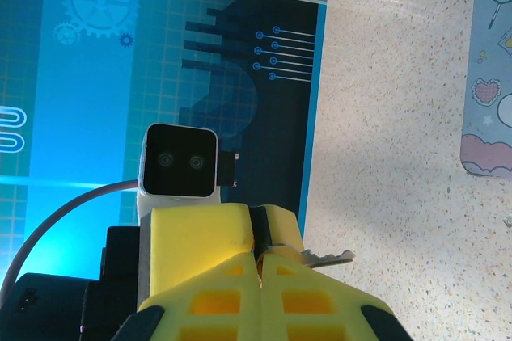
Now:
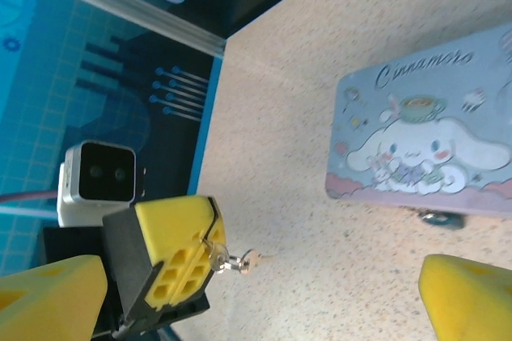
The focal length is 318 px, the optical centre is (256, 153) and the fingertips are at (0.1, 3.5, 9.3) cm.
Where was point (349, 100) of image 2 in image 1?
[501, 4]
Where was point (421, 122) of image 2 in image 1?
out of view
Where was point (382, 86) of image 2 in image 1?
out of view
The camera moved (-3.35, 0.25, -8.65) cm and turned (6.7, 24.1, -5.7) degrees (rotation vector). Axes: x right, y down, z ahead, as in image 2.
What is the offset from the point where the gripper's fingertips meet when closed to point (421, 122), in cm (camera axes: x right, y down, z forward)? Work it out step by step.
Match in image 1: out of view, so can't triangulate
Depth by eye ≈ 24.6 cm
Right of the camera = (x - centre x) * depth / focal length = (421 - 256) * 24.6 / 318 = 12.8 cm
Down from the camera = (y - centre y) * depth / focal length = (122 - 153) * 24.6 / 318 = -2.4 cm
Offset = (right, down, depth) - fingertips = (12.8, -2.4, 24.6) - (0.1, 3.5, 9.3) = (12.7, -5.9, 15.3) cm
Between the fingers? no
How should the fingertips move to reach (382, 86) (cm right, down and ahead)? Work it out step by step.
Match in image 1: out of view, so can't triangulate
Depth by eye ≈ 28.4 cm
Right of the camera = (x - centre x) * depth / focal length = (382 - 256) * 28.4 / 318 = 11.3 cm
Down from the camera = (y - centre y) * depth / focal length = (86 - 153) * 28.4 / 318 = -6.0 cm
Offset = (right, down, depth) - fingertips = (11.3, -6.0, 28.4) - (0.1, 3.5, 9.3) = (11.2, -9.5, 19.1) cm
Between the fingers? no
